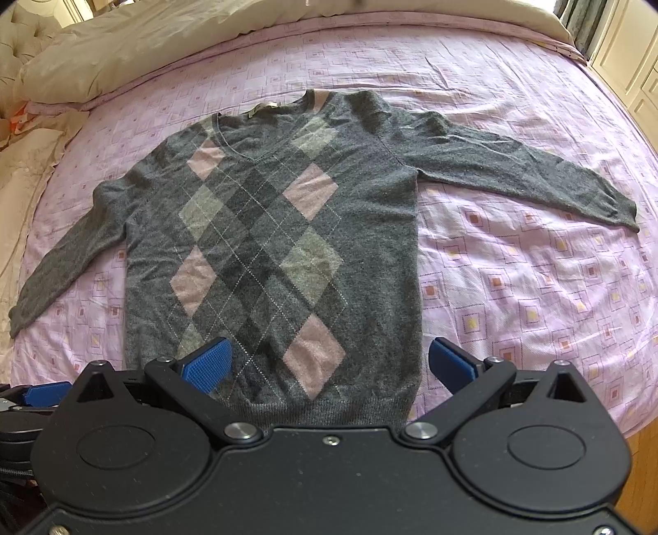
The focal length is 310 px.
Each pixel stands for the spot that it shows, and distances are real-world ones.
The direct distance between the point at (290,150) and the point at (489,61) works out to 19 in.
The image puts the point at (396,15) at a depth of 21 in.
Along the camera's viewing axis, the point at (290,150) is 16 in out.
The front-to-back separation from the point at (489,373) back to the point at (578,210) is 10 in.
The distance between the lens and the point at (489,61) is 19 in.
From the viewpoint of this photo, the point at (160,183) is 16 in away.
